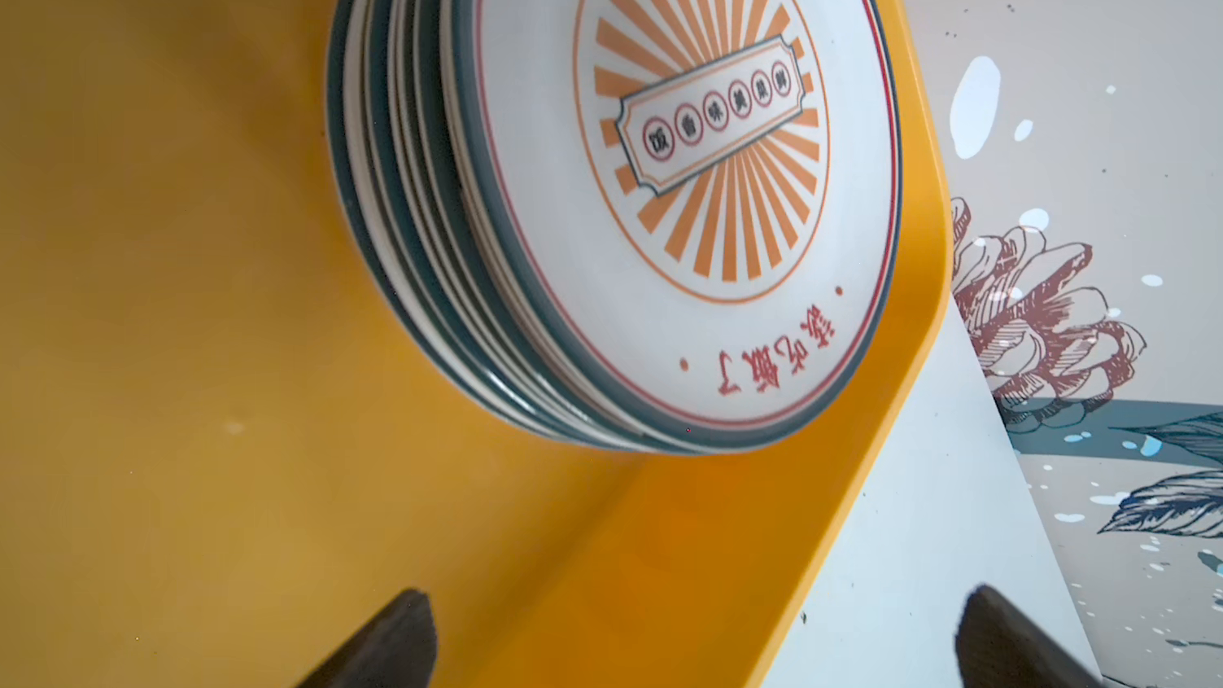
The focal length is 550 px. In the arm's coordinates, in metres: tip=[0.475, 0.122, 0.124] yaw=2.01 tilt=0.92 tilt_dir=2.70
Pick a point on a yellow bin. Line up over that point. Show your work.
Yellow bin: pixel (169, 248)
Going straight down, the gripper lands at: (450, 501)
Gap right in the picture: about -0.064 m
Gap up in the picture: about 0.064 m
Picture right, in the arm's axes = (cos(yaw), sin(yaw)) = (cos(2.01), sin(2.01)) = (-0.425, 0.905)
Picture up, in the arm's axes = (-sin(yaw), cos(yaw)) = (-0.905, -0.425)
Move = gap right * picture right + gap up * picture up = -0.064 * (-0.425, 0.905) + 0.064 * (-0.905, -0.425) = (-0.031, -0.085) m
Target = tip + move = (0.475, 0.122) + (-0.031, -0.085) = (0.444, 0.037) m
Distance to move = sqrt((-0.031)^2 + (-0.085)^2) = 0.090 m
Lined up before the move (within 0.02 m)? 0.090 >= 0.02, so no
